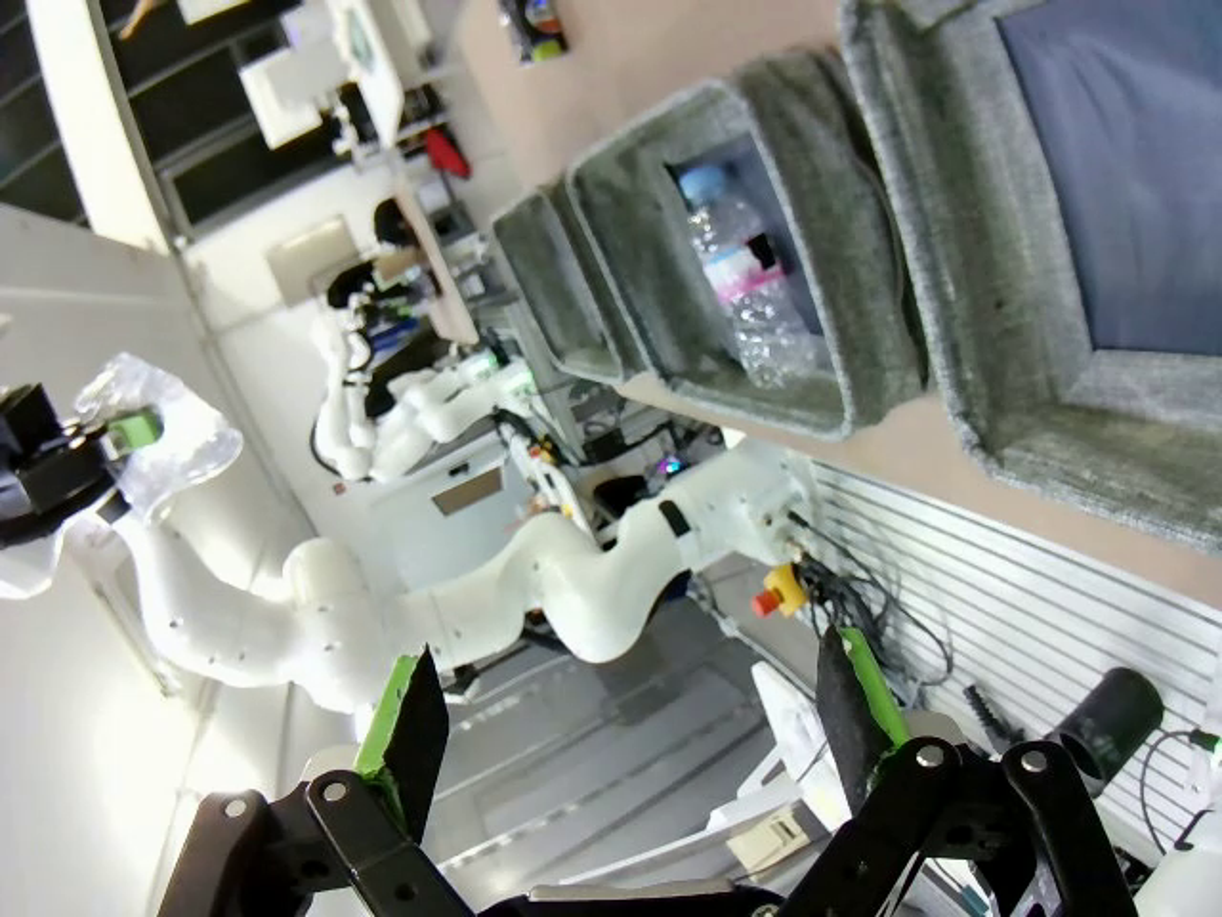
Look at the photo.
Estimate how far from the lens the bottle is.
approximately 48.5 centimeters
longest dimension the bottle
approximately 17.2 centimeters
